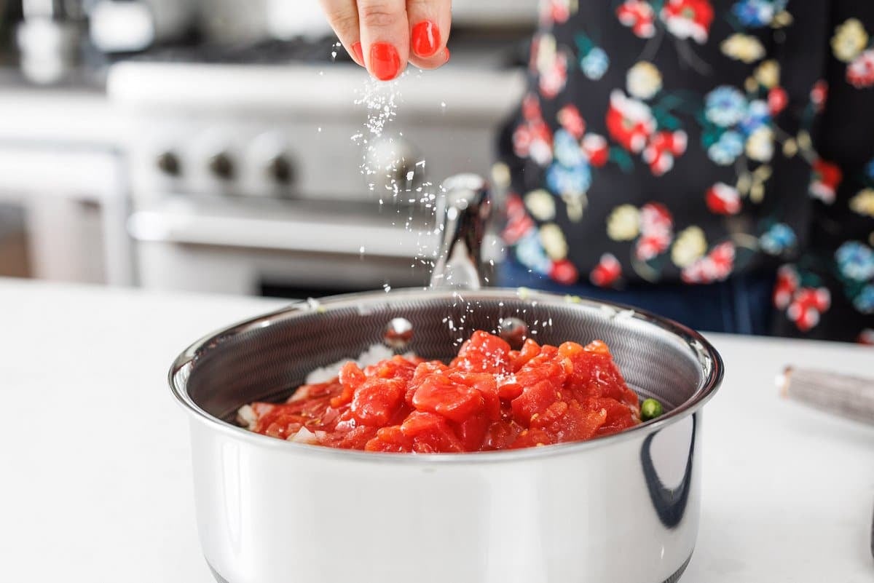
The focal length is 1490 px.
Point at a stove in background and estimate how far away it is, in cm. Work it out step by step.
Pixel: (296, 158)
Opposite edges: (132, 196), (516, 102)
Size in the image = √((516 − 132)² + (196 − 102)²) = 395 px
Real size ≈ 60.3 cm
Depth = focal length × real size / size in the image = 1490 × 60.3 / 395 = 227.5 cm
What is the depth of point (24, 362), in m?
1.492
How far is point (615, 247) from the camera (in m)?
1.750
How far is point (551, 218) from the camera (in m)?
1.794
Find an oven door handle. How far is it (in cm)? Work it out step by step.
Pixel: (277, 234)
Opposite edges: (127, 226), (437, 242)
Size in the image = √((437 − 127)² + (242 − 226)²) = 310 px
Real size ≈ 46.8 cm
Depth = focal length × real size / size in the image = 1490 × 46.8 / 310 = 224.9 cm
